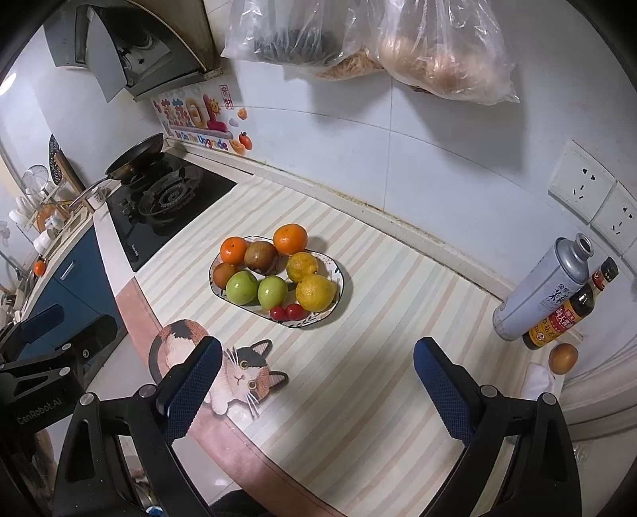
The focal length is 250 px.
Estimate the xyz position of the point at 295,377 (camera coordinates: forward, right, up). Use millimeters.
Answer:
(371, -35, -173)

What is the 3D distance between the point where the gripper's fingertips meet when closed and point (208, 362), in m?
0.059

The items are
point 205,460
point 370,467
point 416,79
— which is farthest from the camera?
point 205,460

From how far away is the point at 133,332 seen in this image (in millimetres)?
440

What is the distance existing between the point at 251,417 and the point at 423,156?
1.644 ft

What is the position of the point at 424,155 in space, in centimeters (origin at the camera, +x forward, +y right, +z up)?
(33.1, 17.1, 18.2)

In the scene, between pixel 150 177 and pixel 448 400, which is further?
pixel 150 177

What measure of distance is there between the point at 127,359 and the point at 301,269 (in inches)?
61.19

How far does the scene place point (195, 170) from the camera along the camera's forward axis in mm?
695

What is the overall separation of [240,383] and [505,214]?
1.679 ft

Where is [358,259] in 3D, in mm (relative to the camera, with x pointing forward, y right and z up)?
(487, 83, 22)

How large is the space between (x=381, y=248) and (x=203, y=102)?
70.2 cm

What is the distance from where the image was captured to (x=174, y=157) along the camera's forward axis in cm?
90.4

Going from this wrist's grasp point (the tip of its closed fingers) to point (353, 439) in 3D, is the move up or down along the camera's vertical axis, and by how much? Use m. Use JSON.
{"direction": "down", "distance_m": 0.218}

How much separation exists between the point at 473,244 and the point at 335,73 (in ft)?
1.211

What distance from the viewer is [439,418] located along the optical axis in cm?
30.1

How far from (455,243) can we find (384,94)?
11.63 inches

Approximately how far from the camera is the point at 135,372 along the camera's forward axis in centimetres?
113.8

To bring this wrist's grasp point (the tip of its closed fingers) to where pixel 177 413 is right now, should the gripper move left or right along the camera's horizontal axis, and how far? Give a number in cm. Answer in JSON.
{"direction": "left", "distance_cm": 5.2}

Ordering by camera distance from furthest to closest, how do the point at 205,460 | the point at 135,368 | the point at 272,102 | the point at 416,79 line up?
the point at 135,368
the point at 205,460
the point at 272,102
the point at 416,79

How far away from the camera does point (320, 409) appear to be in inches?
13.29

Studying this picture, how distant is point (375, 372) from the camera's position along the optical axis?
36.2 cm

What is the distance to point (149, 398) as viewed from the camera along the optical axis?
65 millimetres

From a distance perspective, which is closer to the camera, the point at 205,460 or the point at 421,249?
the point at 421,249

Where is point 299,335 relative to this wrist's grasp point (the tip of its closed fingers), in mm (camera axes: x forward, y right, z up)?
(283, -31, -74)

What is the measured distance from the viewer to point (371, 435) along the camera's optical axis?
30.4 centimetres

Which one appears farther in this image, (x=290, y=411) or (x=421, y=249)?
(x=421, y=249)
